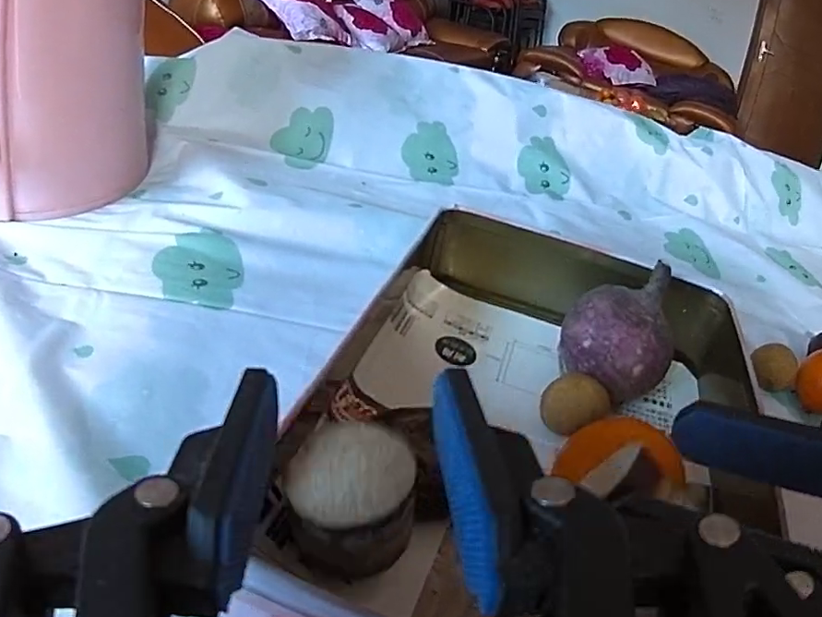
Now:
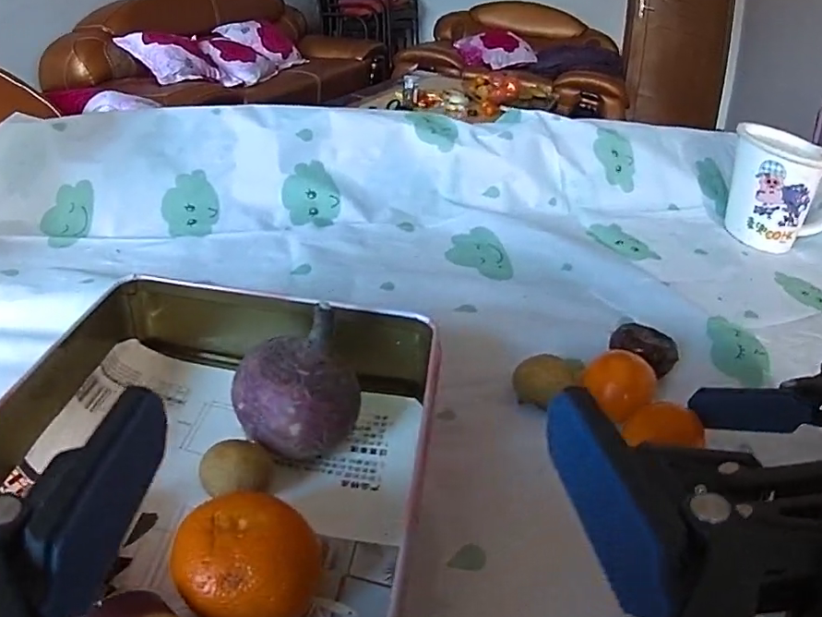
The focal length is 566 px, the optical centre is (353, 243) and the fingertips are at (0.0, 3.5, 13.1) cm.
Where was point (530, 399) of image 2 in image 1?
[765, 379]
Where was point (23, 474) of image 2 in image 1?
[349, 390]
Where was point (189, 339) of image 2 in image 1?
[481, 279]
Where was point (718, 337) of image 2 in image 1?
out of view
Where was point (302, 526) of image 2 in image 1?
[676, 450]
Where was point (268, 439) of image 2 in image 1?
[609, 377]
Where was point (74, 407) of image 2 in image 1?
[389, 330]
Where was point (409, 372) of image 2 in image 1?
[684, 340]
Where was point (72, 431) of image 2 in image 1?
[390, 355]
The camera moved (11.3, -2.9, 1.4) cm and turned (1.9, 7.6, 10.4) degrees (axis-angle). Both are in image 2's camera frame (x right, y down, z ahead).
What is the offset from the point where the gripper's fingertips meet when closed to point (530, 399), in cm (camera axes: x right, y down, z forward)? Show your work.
Match in image 1: (765, 379)
Lens distortion: too large to triangulate
Depth by eye ≈ 24.5 cm
Right of the camera ≈ 8.2 cm
Down from the camera ≈ 7.2 cm
Offset = (right, down, depth) - fingertips = (8.2, 7.2, 24.5) - (0.0, 3.5, 13.1) = (8.2, 3.7, 11.4) cm
If I closed now, would that point be between the fingertips? no
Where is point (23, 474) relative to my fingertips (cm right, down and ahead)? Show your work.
Match in image 1: (349, 390)
Lens distortion: too large to triangulate
Depth by eye ≈ 18.1 cm
Right of the camera ≈ -13.0 cm
Down from the camera ≈ 9.1 cm
Offset = (right, down, depth) - fingertips = (-13.0, 9.1, 18.1) - (0.0, 3.5, 13.1) = (-13.0, 5.6, 5.0) cm
If I closed now, would that point be between the fingertips? no
